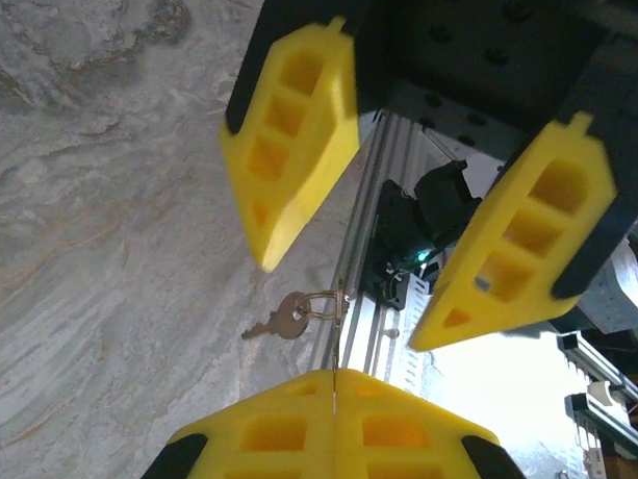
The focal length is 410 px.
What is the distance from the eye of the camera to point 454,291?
9.6 cm

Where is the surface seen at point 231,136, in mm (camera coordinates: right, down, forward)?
(-23, -27, 108)

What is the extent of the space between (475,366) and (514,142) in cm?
51.4

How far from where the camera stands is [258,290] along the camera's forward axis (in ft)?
1.318

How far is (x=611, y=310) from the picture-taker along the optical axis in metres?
0.664

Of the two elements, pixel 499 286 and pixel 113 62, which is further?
pixel 113 62

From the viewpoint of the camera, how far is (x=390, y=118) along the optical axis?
2.311 ft

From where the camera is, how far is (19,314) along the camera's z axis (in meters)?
0.277

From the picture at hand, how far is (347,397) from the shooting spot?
0.076 metres

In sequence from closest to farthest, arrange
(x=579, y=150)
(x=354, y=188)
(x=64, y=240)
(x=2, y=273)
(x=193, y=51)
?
(x=579, y=150), (x=2, y=273), (x=64, y=240), (x=193, y=51), (x=354, y=188)

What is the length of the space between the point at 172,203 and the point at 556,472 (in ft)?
2.118

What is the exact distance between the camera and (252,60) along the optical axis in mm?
107

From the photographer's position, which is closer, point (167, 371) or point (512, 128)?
point (512, 128)

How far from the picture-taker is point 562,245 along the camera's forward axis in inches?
3.48

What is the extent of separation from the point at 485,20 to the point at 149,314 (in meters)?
0.312

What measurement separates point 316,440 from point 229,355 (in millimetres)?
312

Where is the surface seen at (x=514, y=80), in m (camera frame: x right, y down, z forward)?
(0.053, -0.043, 0.109)

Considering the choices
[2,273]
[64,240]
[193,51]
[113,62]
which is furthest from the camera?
[193,51]

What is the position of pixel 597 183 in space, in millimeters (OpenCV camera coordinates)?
(60, -12, 85)

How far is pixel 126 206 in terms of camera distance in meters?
0.353

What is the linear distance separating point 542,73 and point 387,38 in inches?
1.68

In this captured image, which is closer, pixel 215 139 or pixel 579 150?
pixel 579 150

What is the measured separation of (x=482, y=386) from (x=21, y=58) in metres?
0.635
